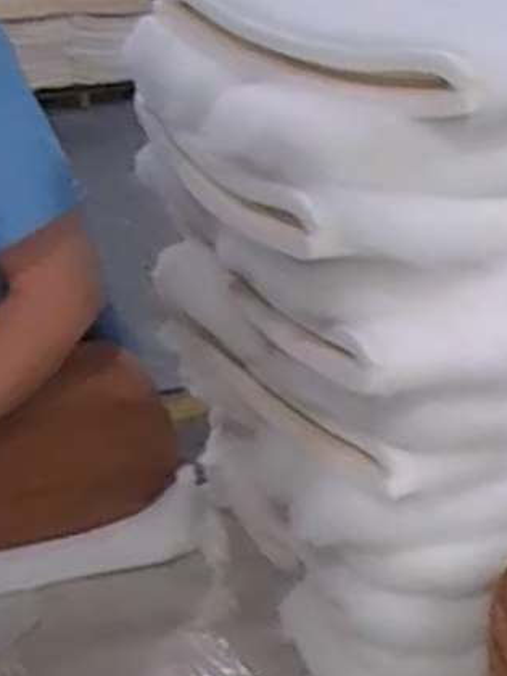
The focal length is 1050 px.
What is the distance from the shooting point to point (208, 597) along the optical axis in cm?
115.0

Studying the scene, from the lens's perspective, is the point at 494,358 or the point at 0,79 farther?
the point at 0,79

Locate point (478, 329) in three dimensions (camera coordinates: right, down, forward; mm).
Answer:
(171, -7, 785)

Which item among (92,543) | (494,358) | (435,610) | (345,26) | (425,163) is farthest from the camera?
(92,543)

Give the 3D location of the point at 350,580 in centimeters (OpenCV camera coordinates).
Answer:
(8.7, 21.3, 93.6)

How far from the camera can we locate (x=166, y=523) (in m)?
1.18

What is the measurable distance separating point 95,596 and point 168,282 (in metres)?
0.34

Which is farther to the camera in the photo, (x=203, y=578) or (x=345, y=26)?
(x=203, y=578)

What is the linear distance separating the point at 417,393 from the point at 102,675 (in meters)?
0.47

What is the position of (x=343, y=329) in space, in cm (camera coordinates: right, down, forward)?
(6.7, -0.7, 77.4)

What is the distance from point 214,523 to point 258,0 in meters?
0.61

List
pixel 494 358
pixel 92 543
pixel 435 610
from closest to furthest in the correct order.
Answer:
pixel 494 358 < pixel 435 610 < pixel 92 543

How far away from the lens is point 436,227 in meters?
0.74

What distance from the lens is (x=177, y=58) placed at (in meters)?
0.95

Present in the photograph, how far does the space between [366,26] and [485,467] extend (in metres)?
0.46

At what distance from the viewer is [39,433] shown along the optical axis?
1.15 meters

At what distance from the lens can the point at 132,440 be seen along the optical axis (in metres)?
1.21

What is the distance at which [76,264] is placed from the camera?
1010 millimetres

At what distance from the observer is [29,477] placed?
1.16 meters

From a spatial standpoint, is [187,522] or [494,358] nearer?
[494,358]

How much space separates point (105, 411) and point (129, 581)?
18.4cm

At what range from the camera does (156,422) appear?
47.75 inches

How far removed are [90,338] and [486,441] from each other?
0.46 m
